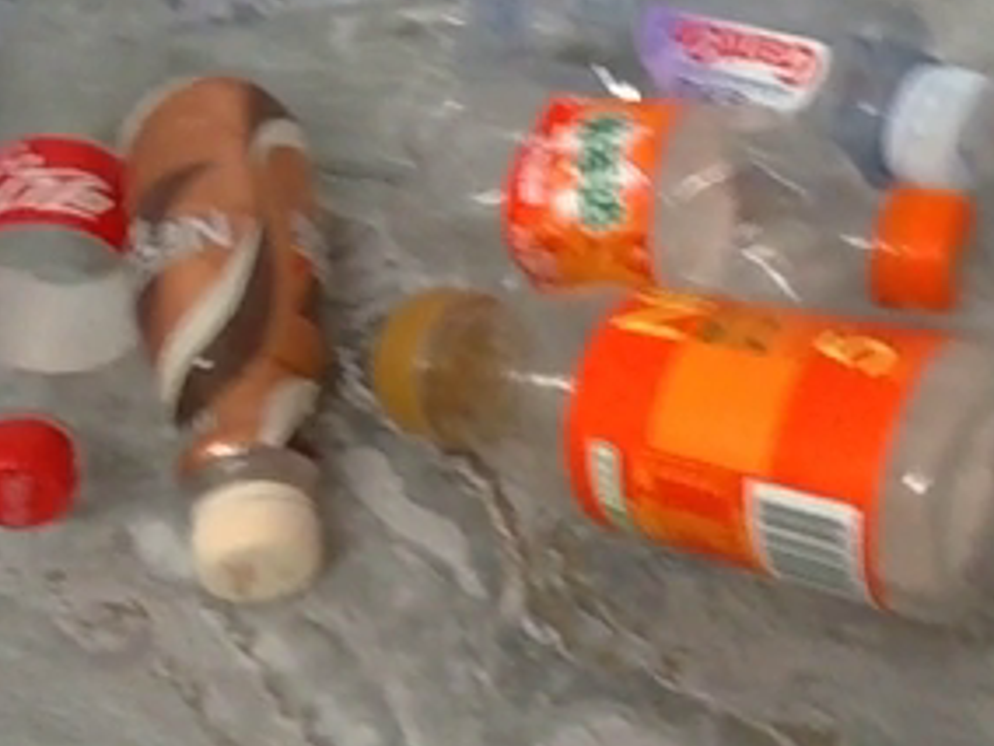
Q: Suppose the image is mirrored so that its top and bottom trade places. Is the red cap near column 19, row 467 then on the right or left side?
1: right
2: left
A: 2
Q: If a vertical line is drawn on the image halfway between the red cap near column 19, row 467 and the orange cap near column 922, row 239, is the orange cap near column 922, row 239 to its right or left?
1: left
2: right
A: 2
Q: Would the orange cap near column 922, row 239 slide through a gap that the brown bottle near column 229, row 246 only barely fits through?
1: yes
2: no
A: 1
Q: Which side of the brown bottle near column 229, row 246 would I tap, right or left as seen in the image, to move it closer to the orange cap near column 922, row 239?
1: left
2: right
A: 1
